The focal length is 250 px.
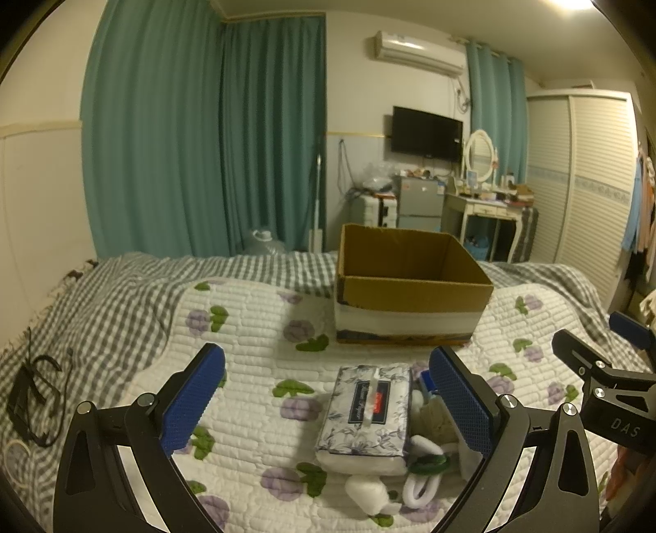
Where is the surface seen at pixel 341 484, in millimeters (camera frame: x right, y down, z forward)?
(17, 217, 197)

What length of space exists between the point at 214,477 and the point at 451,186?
2.469 metres

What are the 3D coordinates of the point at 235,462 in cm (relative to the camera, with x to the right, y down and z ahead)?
(-9.9, 20.4, 20.9)

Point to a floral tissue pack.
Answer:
[366, 413]

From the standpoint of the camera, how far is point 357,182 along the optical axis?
2090 mm

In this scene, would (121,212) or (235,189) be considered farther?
(235,189)

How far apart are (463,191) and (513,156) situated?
96.7 cm

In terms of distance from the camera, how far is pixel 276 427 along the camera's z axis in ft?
0.833

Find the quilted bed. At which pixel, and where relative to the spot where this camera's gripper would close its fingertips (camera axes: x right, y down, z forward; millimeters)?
(246, 311), offset (-122, 20, 247)

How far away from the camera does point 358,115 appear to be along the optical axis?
1.855 m

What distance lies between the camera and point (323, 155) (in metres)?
2.005

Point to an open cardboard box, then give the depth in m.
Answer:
[411,295], 0.297 m

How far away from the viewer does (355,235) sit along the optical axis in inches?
17.82

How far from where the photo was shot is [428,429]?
22.8cm

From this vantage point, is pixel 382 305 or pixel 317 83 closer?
pixel 382 305

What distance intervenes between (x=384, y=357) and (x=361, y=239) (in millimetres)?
217

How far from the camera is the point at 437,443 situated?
21.7cm

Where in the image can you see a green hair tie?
[429,466]

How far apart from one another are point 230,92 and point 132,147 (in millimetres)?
1357

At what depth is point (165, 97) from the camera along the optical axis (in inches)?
35.51

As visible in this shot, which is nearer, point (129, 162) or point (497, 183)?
point (129, 162)
